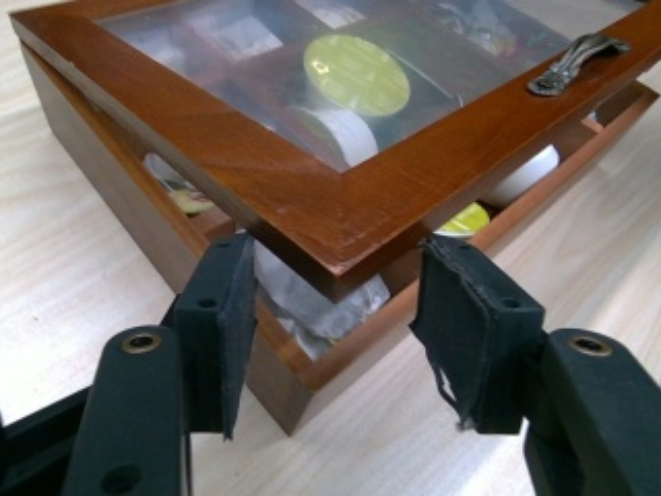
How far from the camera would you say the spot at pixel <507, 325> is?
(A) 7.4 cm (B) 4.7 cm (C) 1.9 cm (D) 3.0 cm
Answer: A
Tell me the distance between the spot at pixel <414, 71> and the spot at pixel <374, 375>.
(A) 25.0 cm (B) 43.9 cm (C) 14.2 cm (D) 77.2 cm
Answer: C
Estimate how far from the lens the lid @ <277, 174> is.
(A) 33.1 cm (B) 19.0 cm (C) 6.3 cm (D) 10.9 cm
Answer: D
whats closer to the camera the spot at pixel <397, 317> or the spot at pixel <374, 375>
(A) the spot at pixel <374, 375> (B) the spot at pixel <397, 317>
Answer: B
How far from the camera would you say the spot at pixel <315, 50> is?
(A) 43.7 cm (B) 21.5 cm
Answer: B
